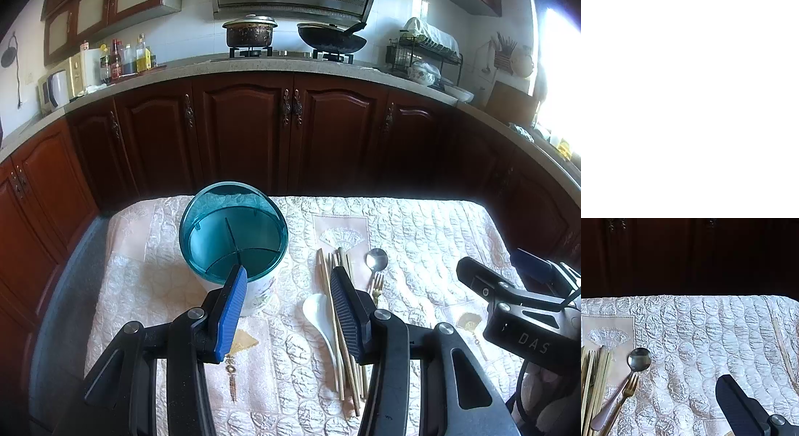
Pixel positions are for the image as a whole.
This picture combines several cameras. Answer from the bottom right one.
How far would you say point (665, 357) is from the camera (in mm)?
352

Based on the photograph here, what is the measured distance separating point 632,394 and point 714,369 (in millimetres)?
146

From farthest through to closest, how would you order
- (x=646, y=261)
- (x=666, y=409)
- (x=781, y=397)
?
1. (x=646, y=261)
2. (x=781, y=397)
3. (x=666, y=409)

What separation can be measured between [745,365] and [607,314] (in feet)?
0.897

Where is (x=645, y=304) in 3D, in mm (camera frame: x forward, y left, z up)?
(368, 81, 41)

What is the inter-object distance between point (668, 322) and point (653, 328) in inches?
1.15

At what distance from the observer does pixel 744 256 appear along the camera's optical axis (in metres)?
0.993

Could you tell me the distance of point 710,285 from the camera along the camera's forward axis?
108.6 centimetres

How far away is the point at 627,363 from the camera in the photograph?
0.330 m

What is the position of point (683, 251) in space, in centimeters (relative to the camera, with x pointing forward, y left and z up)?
(92.0, 1.7, 35.2)

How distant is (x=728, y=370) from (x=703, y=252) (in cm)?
72.7

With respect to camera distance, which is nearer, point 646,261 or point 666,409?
point 666,409

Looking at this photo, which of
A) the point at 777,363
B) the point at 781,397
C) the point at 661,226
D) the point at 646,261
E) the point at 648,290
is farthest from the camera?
the point at 648,290

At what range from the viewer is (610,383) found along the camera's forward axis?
30.0cm

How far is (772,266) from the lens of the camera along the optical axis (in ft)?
3.394

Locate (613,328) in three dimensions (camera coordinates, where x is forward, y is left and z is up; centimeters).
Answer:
(34.9, 13.7, -0.4)

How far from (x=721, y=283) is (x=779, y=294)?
330 mm

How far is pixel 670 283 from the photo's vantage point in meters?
1.032

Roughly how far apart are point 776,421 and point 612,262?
3.166ft

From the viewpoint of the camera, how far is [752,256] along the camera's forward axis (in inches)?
39.34

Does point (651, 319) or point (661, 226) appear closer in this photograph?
point (651, 319)

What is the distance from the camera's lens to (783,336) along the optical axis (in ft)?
1.318

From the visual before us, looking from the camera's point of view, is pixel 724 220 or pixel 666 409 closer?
pixel 666 409
